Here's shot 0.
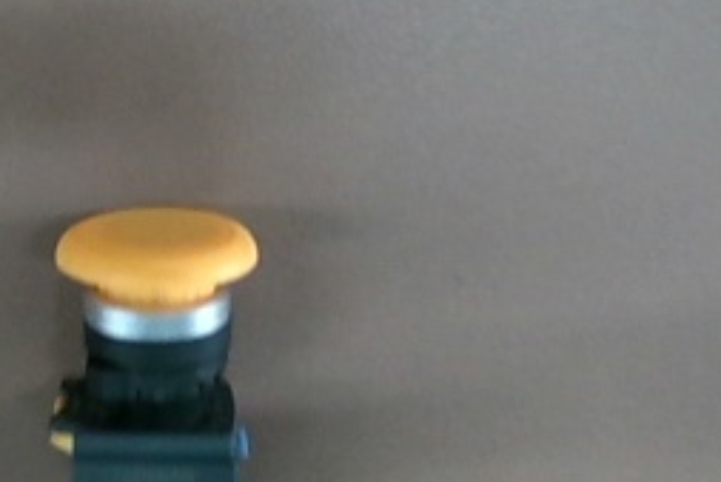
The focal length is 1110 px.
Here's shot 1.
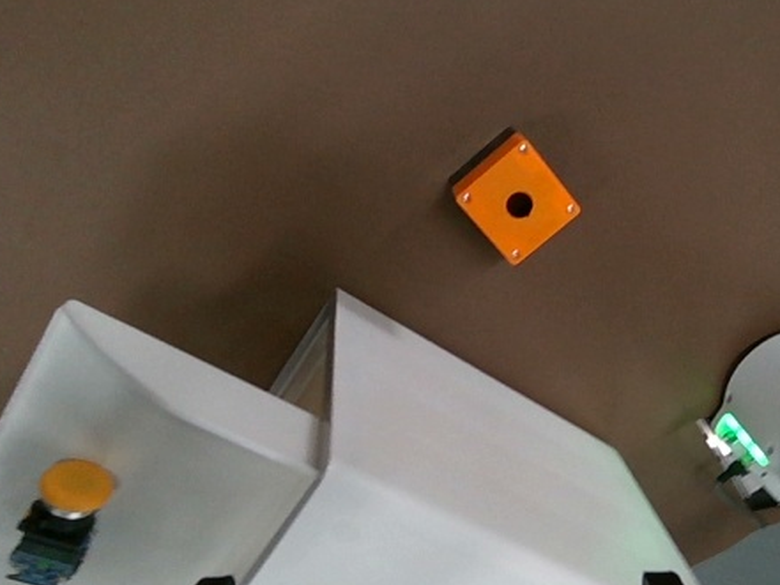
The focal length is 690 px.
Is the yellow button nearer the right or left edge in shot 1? left
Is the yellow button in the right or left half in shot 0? left
